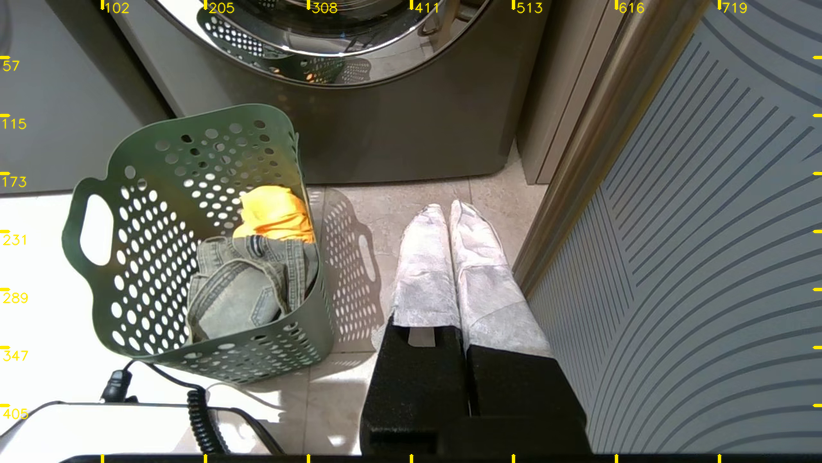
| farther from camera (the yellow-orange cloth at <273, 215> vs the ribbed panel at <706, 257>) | The yellow-orange cloth. |
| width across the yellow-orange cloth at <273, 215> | 12.7 cm. |
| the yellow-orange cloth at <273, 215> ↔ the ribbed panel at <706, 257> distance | 66.9 cm. |
